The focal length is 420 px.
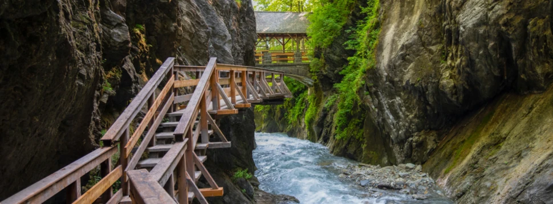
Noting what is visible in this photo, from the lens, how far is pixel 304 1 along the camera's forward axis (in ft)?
124

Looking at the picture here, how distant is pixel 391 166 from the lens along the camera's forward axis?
1294 cm

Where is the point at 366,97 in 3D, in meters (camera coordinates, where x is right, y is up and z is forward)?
(3.19, 0.17, 14.89)

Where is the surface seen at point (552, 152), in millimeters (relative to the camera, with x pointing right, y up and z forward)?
(4688, -856, 7164)

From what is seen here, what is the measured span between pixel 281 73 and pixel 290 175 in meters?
5.06

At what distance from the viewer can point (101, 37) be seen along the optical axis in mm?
5922

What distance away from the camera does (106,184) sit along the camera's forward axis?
374 centimetres

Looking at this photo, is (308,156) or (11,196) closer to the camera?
(11,196)

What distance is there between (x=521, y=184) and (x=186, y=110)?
5.93 m

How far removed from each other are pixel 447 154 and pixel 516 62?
309cm

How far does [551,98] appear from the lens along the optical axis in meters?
8.04

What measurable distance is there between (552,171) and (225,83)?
20.2 ft

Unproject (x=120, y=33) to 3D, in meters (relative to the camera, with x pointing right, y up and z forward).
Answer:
(-2.33, 1.03, 6.30)

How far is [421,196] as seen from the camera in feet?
32.3

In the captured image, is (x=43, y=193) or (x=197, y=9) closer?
(x=43, y=193)

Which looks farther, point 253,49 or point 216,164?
point 253,49

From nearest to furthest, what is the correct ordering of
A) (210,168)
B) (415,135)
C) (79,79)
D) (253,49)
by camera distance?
(79,79)
(210,168)
(415,135)
(253,49)

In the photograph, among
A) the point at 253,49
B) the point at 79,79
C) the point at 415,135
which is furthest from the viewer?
the point at 253,49

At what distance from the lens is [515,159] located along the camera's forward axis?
8070mm

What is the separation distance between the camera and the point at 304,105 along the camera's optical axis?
93.5ft

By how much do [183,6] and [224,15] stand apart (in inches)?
142

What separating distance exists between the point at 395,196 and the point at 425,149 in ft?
8.70

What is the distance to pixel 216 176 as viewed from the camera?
10461 mm
